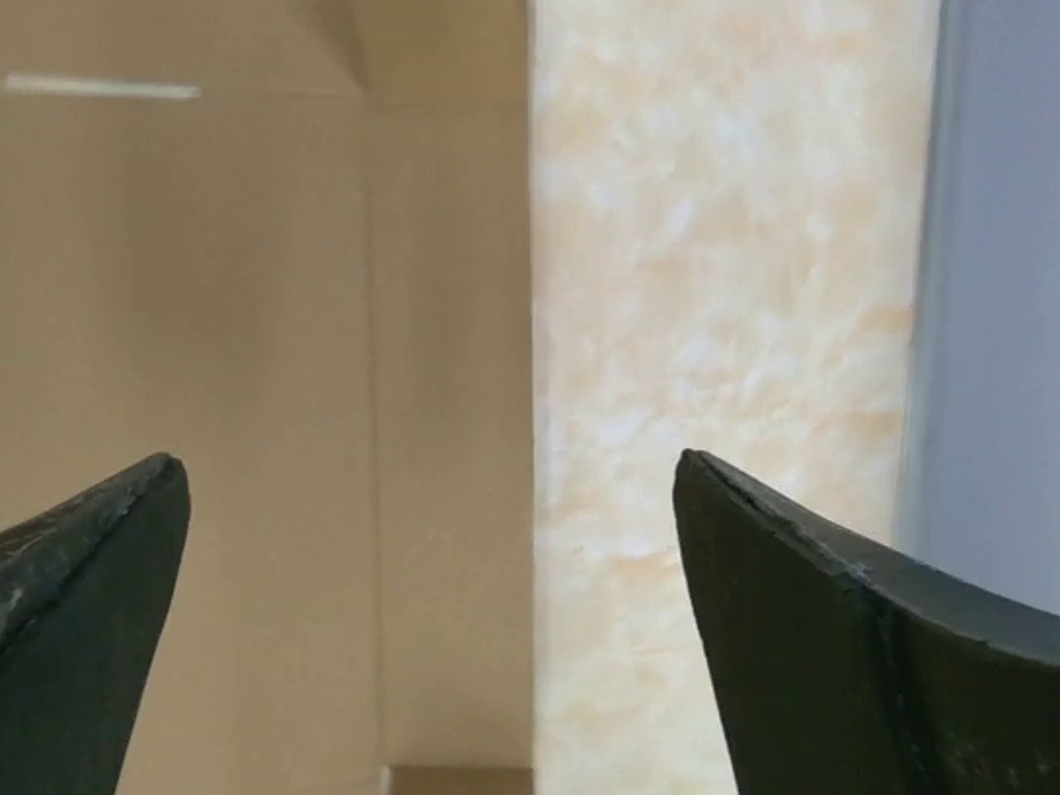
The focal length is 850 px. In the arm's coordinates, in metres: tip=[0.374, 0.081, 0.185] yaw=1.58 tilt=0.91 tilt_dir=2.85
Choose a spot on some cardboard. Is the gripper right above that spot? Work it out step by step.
Cardboard: at (98, 221)
Going straight down, the gripper lands at: (271, 403)
Error right in the image: about -0.058 m
Error up in the image: about 0.062 m
Image right, in the arm's axes = (cos(yaw), sin(yaw)) = (cos(1.58), sin(1.58)) = (-0.009, 1.000)
Image up, in the arm's axes = (-sin(yaw), cos(yaw)) = (-1.000, -0.009)
Move = error right * image right + error up * image up = -0.058 * (-0.009, 1.000) + 0.062 * (-1.000, -0.009) = (-0.061, -0.059) m
Target = tip + move = (0.374, 0.081) + (-0.061, -0.059) = (0.313, 0.022) m
Length of the move = sqrt((-0.061)^2 + (-0.059)^2) = 0.085 m
Lined up (within 0.02 m)? 0.085 >= 0.02, so no
